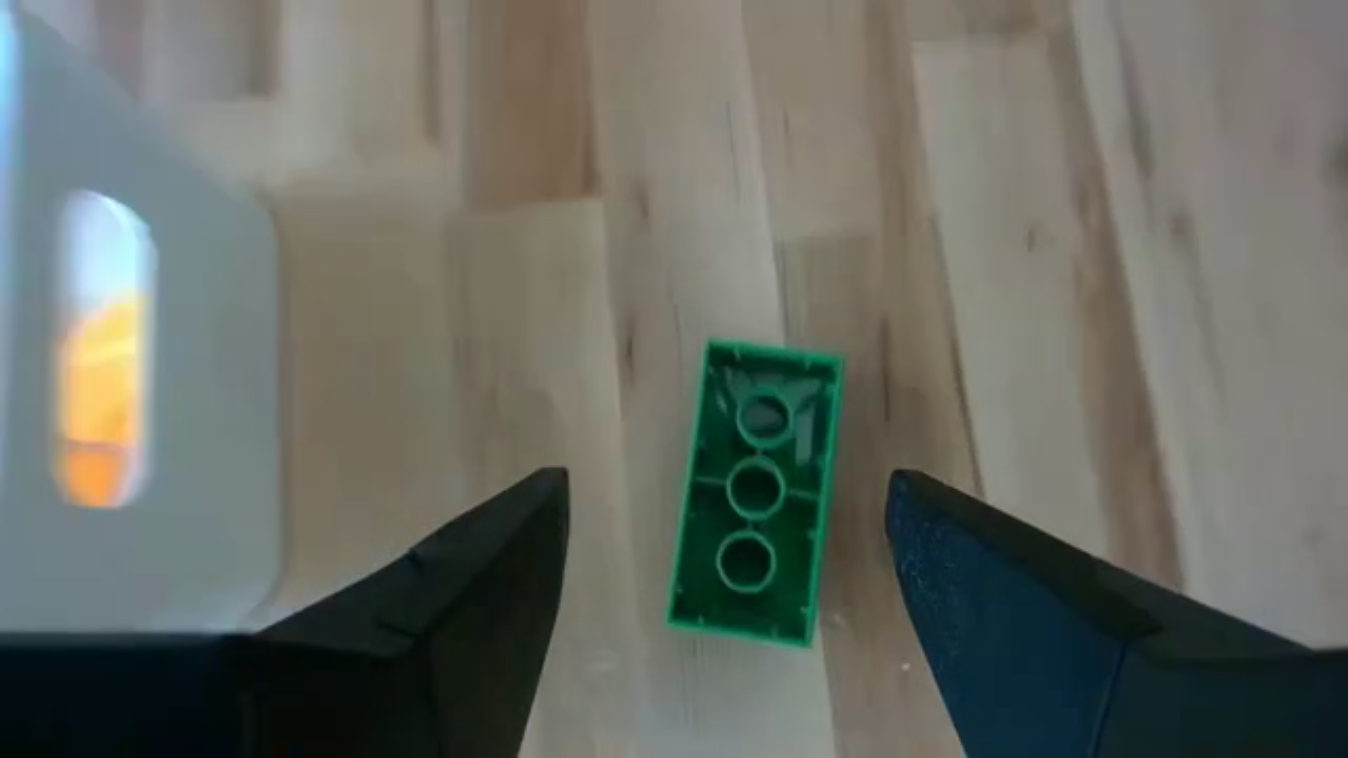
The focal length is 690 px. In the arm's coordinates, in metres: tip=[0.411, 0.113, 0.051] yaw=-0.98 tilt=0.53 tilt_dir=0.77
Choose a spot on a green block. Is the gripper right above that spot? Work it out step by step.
Green block: pixel (769, 392)
Going straight down, the gripper lands at: (745, 504)
Gap right in the picture ≈ 0.005 m
Gap up in the picture ≈ 0.024 m
Picture right, in the arm's axes = (cos(yaw), sin(yaw)) = (cos(-0.98), sin(-0.98)) = (0.557, -0.830)
Picture up, in the arm's axes = (-sin(yaw), cos(yaw)) = (0.830, 0.557)
Move = gap right · picture right + gap up · picture up = 0.005 · (0.557, -0.830) + 0.024 · (0.830, 0.557) = (0.023, 0.009) m
Goal = tip + move = (0.411, 0.113) + (0.023, 0.009) = (0.434, 0.122) m
Distance to move = √(0.023² + 0.009²) = 0.025 m
Lined up (within 0.02 m)? 0.025 ≥ 0.02, so no
